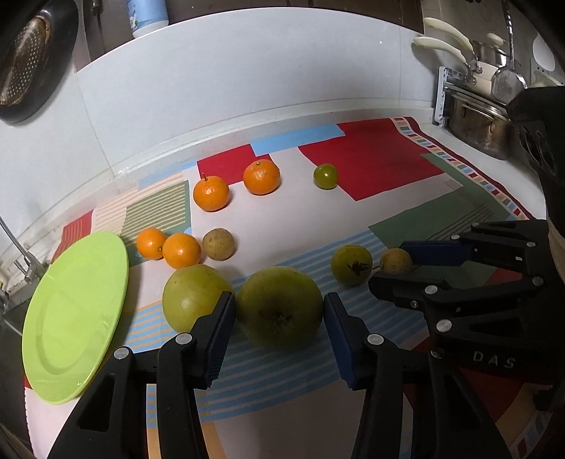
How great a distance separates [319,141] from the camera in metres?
0.331

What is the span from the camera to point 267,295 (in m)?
0.105

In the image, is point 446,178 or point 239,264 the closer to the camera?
point 239,264

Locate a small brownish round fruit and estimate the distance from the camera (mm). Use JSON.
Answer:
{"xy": [218, 244], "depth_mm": 174}

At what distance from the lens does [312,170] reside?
280mm

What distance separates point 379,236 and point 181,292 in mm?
165

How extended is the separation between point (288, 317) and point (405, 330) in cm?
8.7

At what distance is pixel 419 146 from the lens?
0.321 meters

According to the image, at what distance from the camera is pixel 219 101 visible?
291mm

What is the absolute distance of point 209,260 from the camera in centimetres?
18.7

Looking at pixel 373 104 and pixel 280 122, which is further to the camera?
pixel 373 104

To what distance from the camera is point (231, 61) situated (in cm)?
25.5

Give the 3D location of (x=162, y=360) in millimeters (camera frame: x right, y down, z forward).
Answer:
(-41, 44, 58)

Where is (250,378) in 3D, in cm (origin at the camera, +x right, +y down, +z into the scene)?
(-2.0, 9.1, 11.2)

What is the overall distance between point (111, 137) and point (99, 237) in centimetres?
16.6

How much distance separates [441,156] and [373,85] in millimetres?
196

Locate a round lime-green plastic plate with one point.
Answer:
(70,321)

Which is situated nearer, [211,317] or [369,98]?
[211,317]

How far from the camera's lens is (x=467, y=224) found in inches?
7.13
